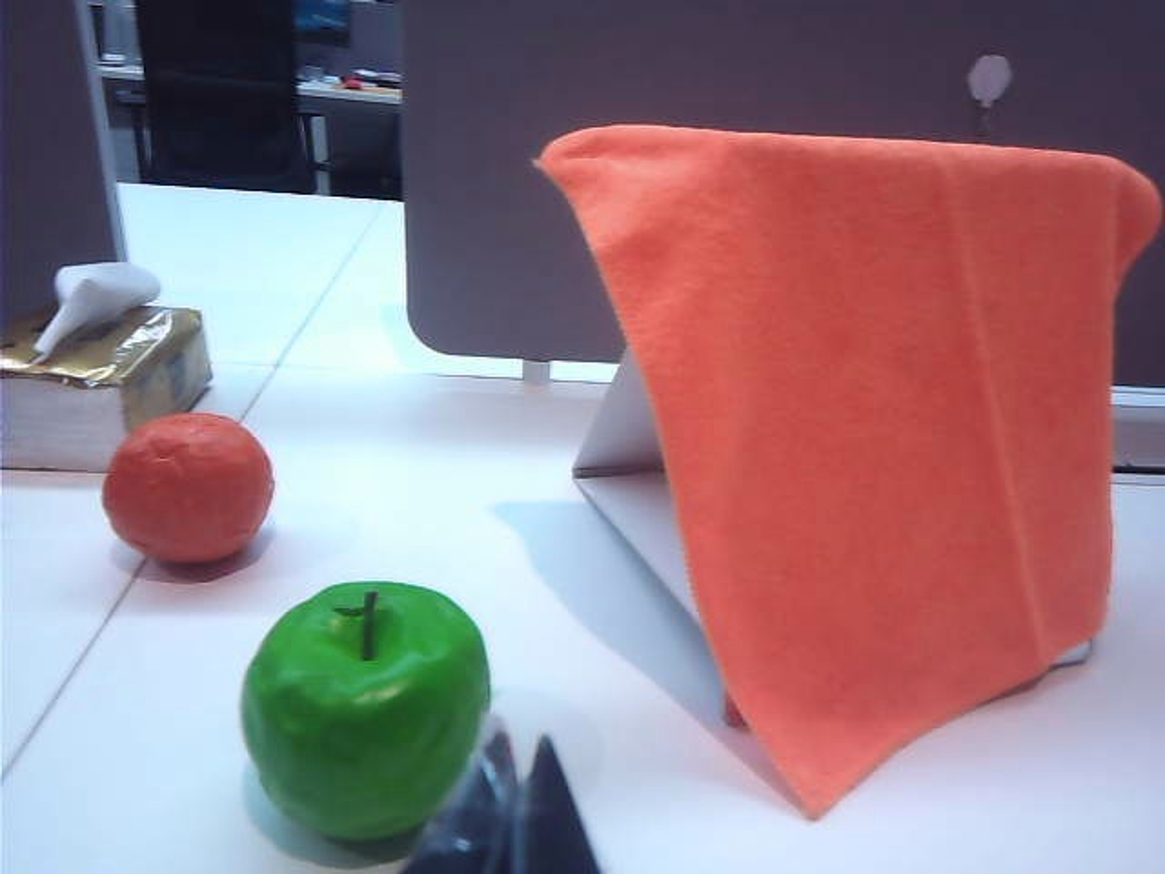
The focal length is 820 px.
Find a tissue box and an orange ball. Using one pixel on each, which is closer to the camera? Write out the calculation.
Tissue box: at (139, 368), depth ≈ 47.8 cm
Orange ball: at (188, 490), depth ≈ 36.9 cm
Depths: 36.9 < 47.8
Closer: orange ball
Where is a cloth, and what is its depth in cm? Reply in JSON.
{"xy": [867, 323], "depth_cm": 32.9}
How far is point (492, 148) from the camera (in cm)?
57.5
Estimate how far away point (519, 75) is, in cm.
55.6
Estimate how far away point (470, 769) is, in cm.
27.7
